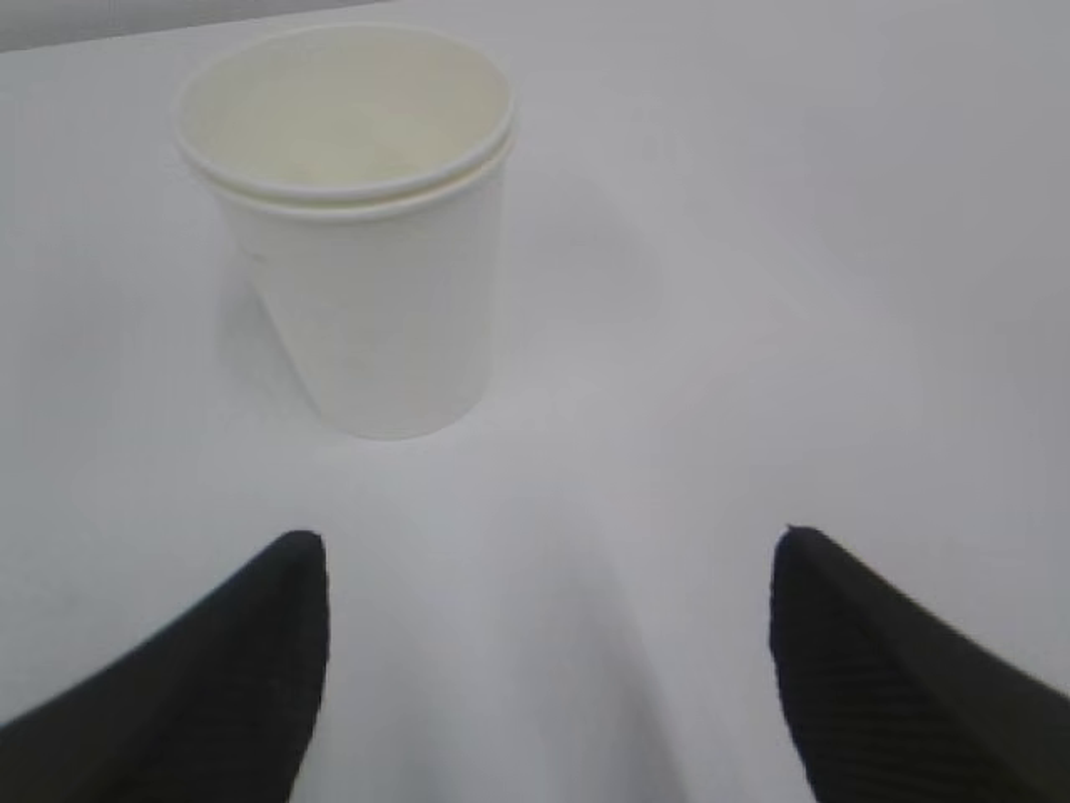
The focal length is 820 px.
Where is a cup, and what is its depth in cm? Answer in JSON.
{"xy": [346, 146], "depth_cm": 21.2}
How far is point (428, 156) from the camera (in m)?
0.21
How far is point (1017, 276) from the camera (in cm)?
27.0
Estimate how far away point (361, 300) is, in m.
0.18
